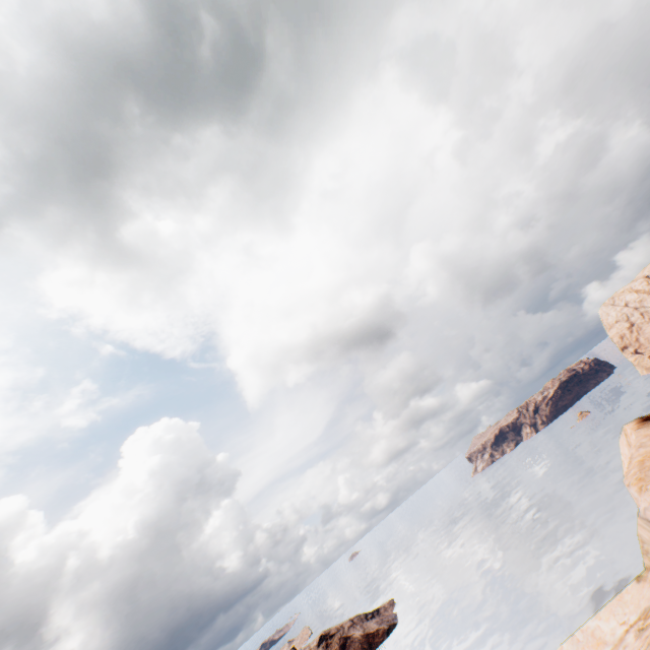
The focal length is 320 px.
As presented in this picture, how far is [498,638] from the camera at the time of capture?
172ft

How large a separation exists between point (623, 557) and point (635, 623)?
54.1 meters

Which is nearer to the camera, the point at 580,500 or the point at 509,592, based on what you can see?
the point at 509,592

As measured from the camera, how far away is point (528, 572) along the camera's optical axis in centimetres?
6256

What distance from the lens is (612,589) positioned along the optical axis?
43.8m

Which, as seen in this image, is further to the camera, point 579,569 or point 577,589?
point 579,569

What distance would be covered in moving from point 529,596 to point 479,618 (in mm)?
11725

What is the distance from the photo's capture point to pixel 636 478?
18375 mm

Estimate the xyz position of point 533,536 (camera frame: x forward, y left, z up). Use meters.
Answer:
(73.88, -47.44, -48.13)

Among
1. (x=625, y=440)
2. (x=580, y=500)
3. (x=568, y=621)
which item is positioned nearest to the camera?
(x=625, y=440)

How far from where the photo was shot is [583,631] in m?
13.3

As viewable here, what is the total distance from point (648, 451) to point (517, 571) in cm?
6636

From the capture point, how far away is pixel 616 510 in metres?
59.0

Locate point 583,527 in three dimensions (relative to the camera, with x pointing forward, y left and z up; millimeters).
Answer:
(62188, -49458, -38770)

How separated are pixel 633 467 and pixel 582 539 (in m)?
57.4

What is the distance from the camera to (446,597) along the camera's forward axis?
261 ft

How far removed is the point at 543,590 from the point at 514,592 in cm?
783

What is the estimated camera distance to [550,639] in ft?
144

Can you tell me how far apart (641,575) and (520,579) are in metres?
68.1

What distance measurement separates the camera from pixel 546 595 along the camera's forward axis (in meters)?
52.6

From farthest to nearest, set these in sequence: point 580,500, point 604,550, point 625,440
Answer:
1. point 580,500
2. point 604,550
3. point 625,440

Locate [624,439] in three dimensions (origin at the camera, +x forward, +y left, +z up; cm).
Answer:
(2595, -2388, -912)
